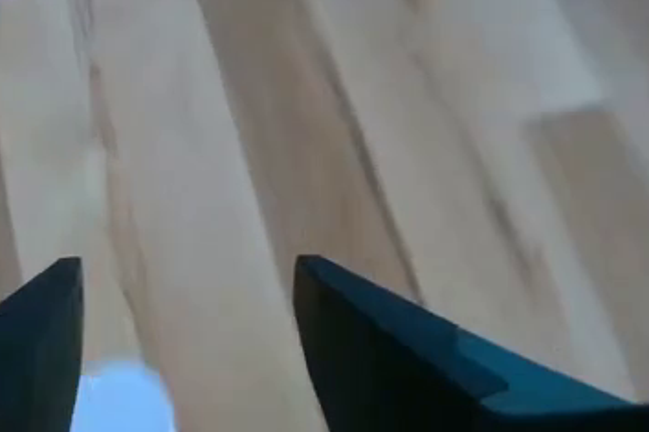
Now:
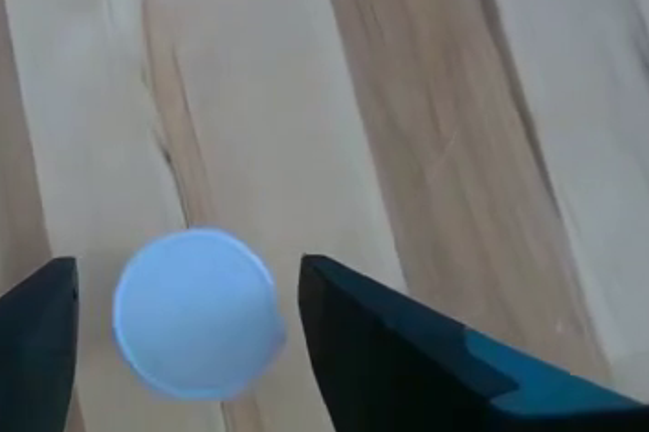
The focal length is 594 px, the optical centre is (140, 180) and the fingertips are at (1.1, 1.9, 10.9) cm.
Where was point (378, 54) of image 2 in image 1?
[286, 211]
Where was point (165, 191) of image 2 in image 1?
[125, 320]
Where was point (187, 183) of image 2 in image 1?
[141, 315]
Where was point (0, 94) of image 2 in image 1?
[1, 250]
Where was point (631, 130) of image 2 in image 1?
[486, 268]
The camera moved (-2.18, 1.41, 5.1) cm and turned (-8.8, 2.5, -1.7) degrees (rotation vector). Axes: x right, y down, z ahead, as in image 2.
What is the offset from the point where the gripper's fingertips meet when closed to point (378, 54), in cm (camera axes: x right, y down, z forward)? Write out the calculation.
In image 1: (286, 211)
Lens distortion: small
With the camera's turn undone = (286, 211) rotated by (8.8, -2.5, 1.7) degrees = (260, 124)
Shift in x = 260 − 378 = -118 px
Pixels from centre = 260 − 140 = 120 px
Depth = (focal length × move right − pixels from centre × move ahead) ÷ shift = (594 × (-2.18) − 120 × 5.1) ÷ (-118) = (-1294.92 − 612) ÷ (-118) = -1906.92 ÷ (-118) = 16.2 cm
Right of the camera = (x − centre x) × depth ÷ focal length = (378 − 140) × 16.2 ÷ 594 = 6.5 cm
Down from the camera = (y − centre y) × depth ÷ focal length = (54 − 180) × 16.2 ÷ 594 = -3.4 cm
From the fingertips = (right, down, depth) − fingertips = (6.5, -3.4, 16.2) − (1.1, 1.9, 10.9) = (5.4, -5.3, 5.3) cm
Between the fingers? no
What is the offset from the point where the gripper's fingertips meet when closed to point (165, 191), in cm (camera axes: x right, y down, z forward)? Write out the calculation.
In image 1: (125, 320)
Lens distortion: small
With the camera's turn undone = (125, 320) rotated by (8.8, -2.5, 1.7) degrees = (97, 226)
Shift in x = 97 − 165 = -68 px
Pixels from centre = 97 − 140 = -43 px
Depth = (focal length × move right − pixels from centre × move ahead) ÷ shift = (594 × (-2.18) − (-43) × 5.1) ÷ (-68) = (-1294.92 − (-219.3)) ÷ (-68) = -1075.62 ÷ (-68) = 15.8 cm
Right of the camera = (x − centre x) × depth ÷ focal length = (165 − 140) × 15.8 ÷ 594 = 0.7 cm
Down from the camera = (y − centre y) × depth ÷ focal length = (191 − 180) × 15.8 ÷ 594 = 0.3 cm
From the fingertips = (right, down, depth) − fingertips = (0.7, 0.3, 15.8) − (1.1, 1.9, 10.9) = (-0.4, -1.6, 4.9) cm
Between the fingers? no
